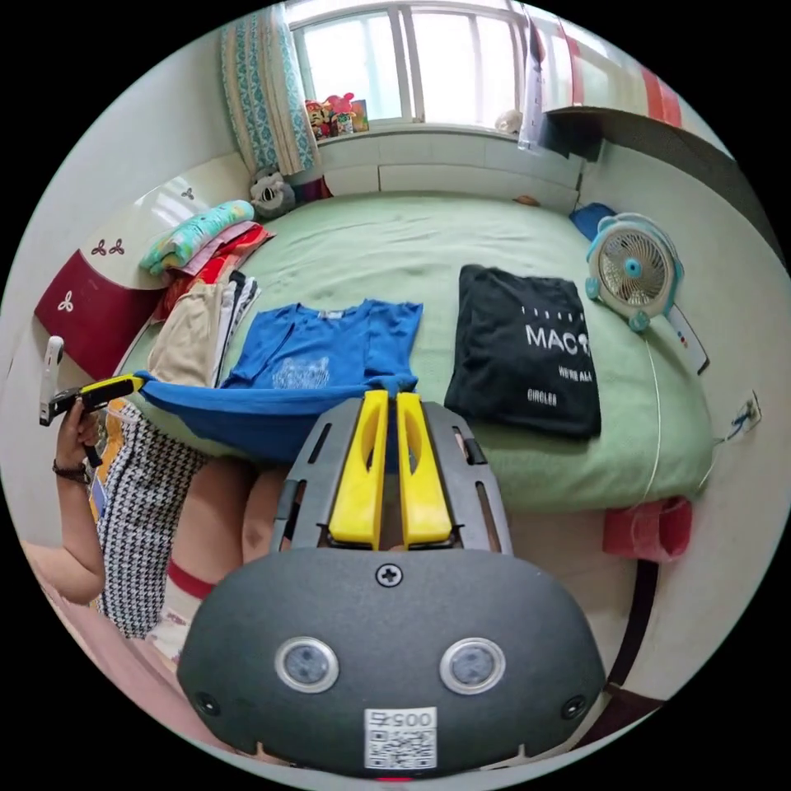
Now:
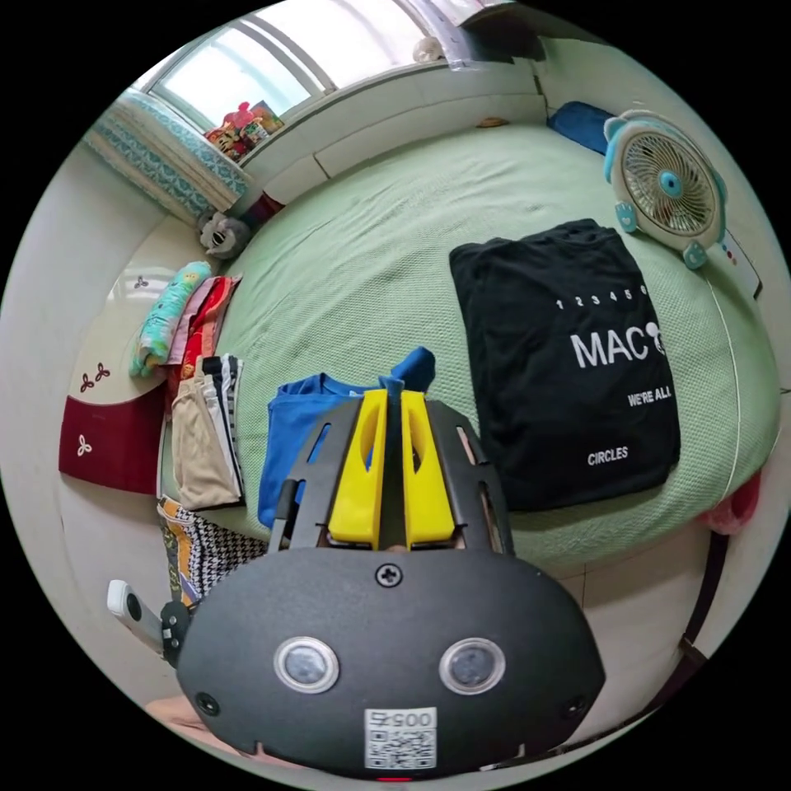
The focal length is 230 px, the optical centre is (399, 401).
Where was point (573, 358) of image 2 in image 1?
[525, 337]
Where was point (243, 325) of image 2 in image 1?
[269, 267]
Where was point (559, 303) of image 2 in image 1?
[522, 308]
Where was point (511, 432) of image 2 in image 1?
[477, 362]
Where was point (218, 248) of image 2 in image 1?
[263, 203]
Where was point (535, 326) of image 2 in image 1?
[504, 314]
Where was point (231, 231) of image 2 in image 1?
[282, 194]
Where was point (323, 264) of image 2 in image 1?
[360, 248]
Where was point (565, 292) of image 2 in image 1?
[528, 305]
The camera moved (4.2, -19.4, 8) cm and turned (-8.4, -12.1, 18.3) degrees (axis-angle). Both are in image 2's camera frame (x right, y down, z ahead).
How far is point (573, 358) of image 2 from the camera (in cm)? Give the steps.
Match in image 1: (525, 337)
Lens distortion: too large to triangulate
Estimated depth: about 21.7 cm
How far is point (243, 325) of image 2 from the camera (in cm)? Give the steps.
Match in image 1: (269, 267)
Lens distortion: too large to triangulate
Estimated depth: about 68.0 cm
